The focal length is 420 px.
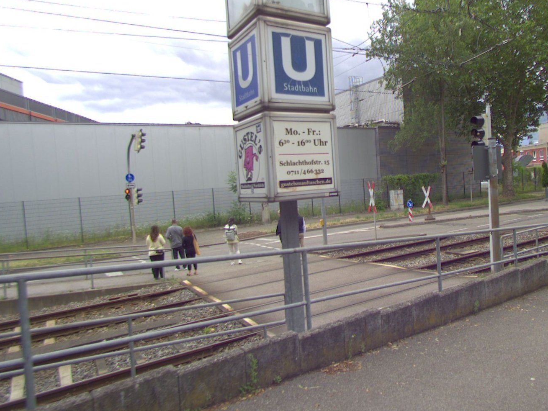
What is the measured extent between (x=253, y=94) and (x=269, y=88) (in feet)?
0.90

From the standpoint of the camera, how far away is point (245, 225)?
27.8 metres

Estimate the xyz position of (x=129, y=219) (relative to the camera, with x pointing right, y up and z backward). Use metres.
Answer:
(-9.32, -0.89, -28.32)

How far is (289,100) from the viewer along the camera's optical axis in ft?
12.1

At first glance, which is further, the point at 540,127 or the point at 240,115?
the point at 540,127

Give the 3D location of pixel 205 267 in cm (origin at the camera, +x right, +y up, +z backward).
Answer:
(-232, -204, -1471)

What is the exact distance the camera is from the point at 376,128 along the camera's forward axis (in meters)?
37.4

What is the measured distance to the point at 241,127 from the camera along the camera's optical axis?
4151 mm

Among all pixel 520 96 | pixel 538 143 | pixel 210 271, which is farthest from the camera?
pixel 538 143

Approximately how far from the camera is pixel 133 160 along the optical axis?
28.4 m

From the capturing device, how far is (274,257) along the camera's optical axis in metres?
15.2

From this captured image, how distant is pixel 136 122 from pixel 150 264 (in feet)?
59.1

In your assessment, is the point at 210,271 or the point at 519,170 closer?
the point at 210,271

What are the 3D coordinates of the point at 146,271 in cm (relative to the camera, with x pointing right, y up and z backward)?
(-419, -210, -1436)

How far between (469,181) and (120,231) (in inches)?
1360

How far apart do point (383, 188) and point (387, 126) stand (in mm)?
5628

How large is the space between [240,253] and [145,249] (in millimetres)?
5406

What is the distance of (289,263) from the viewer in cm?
1352

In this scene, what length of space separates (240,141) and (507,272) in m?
8.28

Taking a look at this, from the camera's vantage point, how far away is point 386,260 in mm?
12648

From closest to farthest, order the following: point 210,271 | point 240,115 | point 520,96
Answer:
point 240,115, point 210,271, point 520,96

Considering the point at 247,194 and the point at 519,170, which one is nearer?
the point at 247,194

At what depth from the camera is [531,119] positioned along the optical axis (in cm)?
3773
